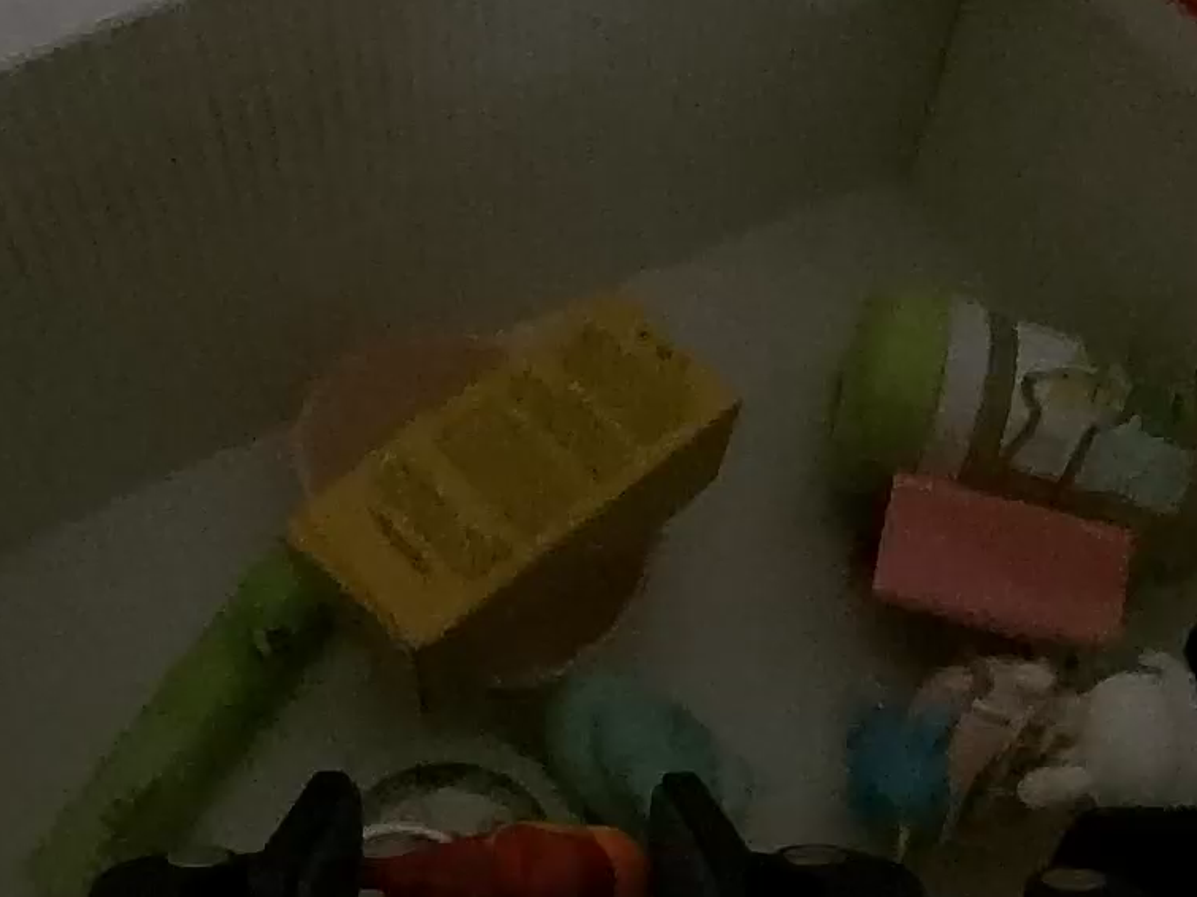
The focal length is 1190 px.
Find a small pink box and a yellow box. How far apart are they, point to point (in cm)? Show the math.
Small pink box: pixel (1005, 566), depth ≈ 20.2 cm
Yellow box: pixel (574, 452), depth ≈ 18.4 cm
Offset in the image plane ≈ 8.2 cm
Depth offset = 20.2 - 18.4 = 1.8 cm
Straight-line distance = √(offset in the image plane² + depth offset²) = √(8.2² + 1.8²) = 8.4 cm
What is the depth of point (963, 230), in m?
0.28
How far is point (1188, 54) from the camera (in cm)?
18.7
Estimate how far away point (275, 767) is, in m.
0.21
